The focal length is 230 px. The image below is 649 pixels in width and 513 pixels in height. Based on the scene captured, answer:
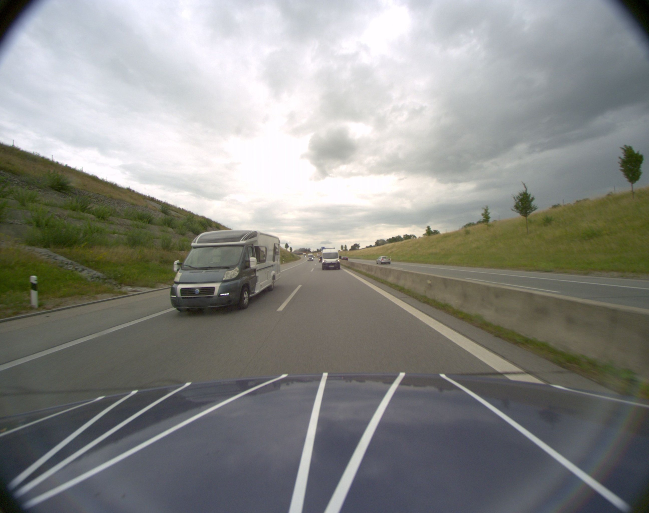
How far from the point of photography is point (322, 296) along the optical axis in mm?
9332

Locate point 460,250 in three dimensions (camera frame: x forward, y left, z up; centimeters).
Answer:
(3705, -2190, 145)

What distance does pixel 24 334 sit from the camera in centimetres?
567

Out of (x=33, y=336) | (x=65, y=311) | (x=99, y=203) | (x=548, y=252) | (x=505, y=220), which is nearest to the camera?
(x=33, y=336)

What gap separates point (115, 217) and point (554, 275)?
42102 millimetres

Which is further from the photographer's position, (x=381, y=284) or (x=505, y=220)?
(x=505, y=220)

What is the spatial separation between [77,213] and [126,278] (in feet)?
44.9

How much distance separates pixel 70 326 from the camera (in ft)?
20.6

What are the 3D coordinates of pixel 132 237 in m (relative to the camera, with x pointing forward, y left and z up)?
(19.30, 16.38, 1.82)

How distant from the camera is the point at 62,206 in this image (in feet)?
72.2

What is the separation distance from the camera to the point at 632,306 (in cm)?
709

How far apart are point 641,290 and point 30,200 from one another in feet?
126

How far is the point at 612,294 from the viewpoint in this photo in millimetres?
9019

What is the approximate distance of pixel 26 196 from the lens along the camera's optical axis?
18.5 meters

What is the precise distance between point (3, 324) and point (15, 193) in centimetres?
2106

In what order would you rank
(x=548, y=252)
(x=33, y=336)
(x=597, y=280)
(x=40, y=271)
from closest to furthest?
(x=33, y=336) < (x=40, y=271) < (x=597, y=280) < (x=548, y=252)

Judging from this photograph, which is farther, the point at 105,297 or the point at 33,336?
the point at 105,297

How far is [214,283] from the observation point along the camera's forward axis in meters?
6.49

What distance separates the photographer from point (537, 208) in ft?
94.9

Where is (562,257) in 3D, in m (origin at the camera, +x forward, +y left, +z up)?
(19.31, -20.11, 0.11)

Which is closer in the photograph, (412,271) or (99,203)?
(412,271)

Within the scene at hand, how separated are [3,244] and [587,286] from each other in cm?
2983

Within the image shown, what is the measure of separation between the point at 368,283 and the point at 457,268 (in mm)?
17686
